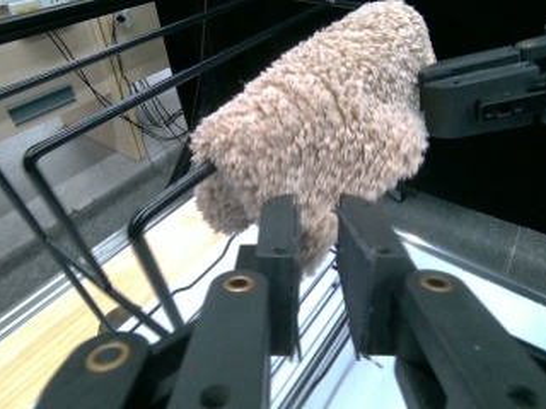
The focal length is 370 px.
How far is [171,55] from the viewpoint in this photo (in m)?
1.216

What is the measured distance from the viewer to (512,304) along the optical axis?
1.186ft

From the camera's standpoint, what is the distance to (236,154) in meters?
0.124

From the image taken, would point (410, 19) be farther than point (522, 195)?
No

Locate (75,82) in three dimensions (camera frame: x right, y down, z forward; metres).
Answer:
(-0.678, -0.420, 1.278)

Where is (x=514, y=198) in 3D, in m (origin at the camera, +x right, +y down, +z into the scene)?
(0.762, -0.019, 1.149)

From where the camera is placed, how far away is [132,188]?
4.880 feet

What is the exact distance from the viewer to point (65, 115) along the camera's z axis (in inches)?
70.23

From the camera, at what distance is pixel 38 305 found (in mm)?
1098

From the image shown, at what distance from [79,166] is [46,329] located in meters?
1.399

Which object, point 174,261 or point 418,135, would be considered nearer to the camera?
point 418,135

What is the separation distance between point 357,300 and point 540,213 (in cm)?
132.3

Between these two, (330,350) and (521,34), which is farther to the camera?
(521,34)

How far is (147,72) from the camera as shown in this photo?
146.7 centimetres

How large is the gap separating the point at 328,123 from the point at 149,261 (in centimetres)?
8.0

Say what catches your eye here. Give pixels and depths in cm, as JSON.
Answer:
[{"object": "cloth", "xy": [326, 128], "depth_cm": 13.7}]

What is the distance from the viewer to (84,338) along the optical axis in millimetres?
372

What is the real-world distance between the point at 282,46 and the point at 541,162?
0.884 metres
